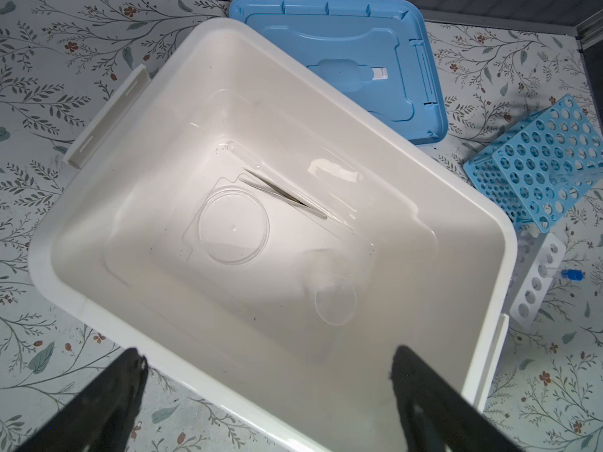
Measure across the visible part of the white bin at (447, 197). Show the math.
True size ≈ 23.7 cm
Edges: (193, 391), (384, 125)
Size in pixels = √((384 - 193)² + (391 - 125)²) = 327 px
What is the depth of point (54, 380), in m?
0.306
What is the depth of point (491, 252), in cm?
25.6
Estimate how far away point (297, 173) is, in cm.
36.7
